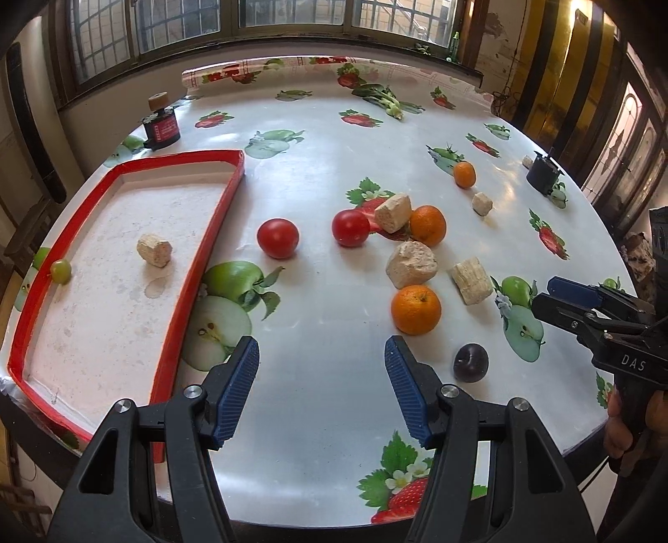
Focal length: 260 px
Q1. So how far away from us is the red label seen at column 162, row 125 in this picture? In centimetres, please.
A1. 30.1 cm

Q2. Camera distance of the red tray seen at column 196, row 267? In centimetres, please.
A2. 16.6 cm

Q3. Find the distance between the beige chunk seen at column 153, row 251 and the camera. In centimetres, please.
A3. 17.6 cm

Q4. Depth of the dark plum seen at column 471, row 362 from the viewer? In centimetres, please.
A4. 14.3 cm

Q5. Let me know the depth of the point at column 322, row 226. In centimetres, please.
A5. 23.2 cm

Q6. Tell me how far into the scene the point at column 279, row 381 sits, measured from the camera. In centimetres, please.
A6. 15.3 cm

